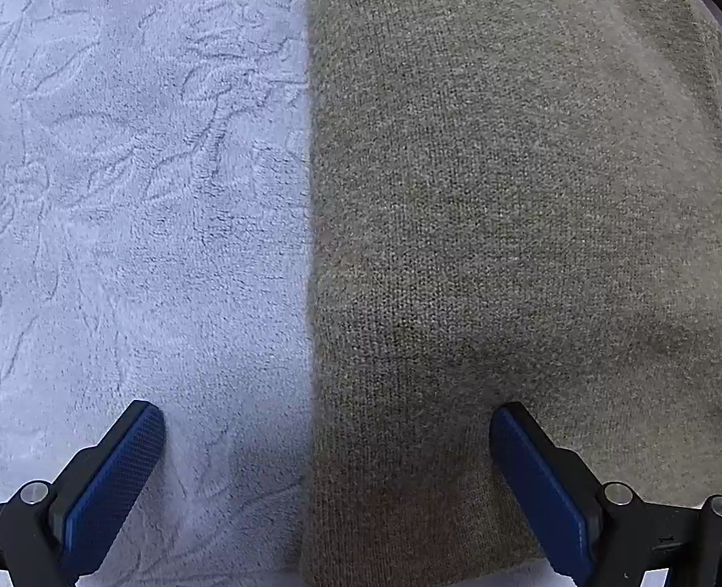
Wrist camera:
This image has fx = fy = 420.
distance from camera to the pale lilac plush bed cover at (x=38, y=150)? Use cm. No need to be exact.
10
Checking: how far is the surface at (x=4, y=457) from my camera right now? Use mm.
95
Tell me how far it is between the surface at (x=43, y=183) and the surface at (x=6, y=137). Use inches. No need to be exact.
1
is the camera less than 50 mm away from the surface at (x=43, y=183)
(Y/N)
N
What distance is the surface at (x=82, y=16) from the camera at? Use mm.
102
